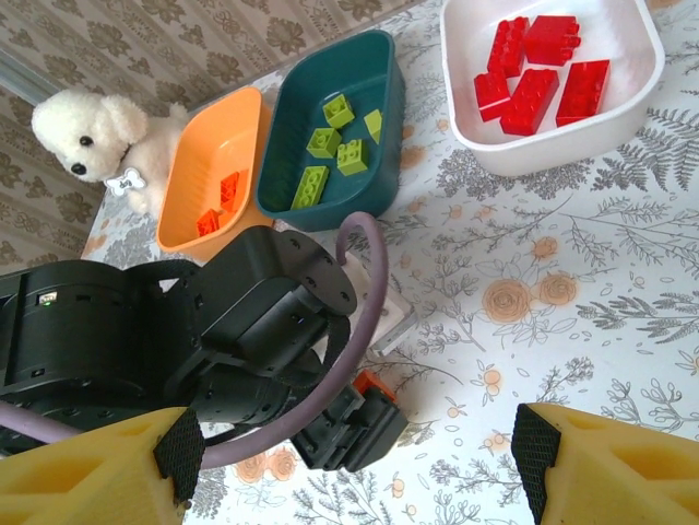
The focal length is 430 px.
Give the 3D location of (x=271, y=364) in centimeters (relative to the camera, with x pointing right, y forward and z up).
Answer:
(-4.1, 21.4, -5.1)

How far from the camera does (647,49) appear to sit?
0.34 m

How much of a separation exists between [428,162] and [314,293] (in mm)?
312

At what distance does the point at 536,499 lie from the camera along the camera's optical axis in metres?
0.08

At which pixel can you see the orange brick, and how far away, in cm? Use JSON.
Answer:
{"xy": [369, 383], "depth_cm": 32.7}

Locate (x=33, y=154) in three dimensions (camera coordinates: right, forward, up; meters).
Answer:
(-0.617, 0.814, 0.207)

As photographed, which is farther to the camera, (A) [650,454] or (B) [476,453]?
(B) [476,453]

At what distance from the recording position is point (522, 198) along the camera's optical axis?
391mm

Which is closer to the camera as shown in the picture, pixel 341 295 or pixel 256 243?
pixel 256 243

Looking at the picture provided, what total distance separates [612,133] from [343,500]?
1.227 ft

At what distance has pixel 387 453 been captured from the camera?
0.33 m

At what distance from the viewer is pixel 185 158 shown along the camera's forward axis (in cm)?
63.3

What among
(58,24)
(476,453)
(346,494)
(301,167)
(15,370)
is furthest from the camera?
(58,24)

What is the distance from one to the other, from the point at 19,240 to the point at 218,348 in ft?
2.62

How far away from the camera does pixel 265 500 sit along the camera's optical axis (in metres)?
0.40

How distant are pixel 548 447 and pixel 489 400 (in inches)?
10.86

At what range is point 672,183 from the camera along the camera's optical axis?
0.33 m

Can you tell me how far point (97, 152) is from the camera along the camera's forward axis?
1.880ft
